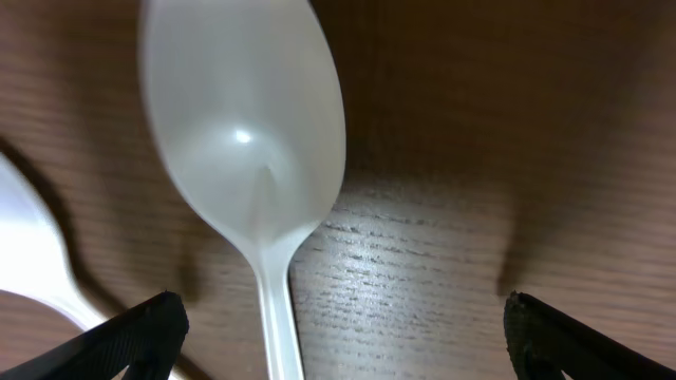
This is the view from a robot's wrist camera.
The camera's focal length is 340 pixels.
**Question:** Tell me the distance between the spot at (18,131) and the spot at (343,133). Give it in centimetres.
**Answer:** 7.3

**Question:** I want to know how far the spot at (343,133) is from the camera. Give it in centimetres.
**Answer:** 7.7

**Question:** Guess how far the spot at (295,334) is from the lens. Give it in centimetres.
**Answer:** 10.6

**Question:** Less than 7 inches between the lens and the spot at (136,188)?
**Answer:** Yes.

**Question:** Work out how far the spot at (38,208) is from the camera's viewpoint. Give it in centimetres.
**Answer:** 8.1

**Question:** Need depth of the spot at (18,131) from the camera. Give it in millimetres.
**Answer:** 76

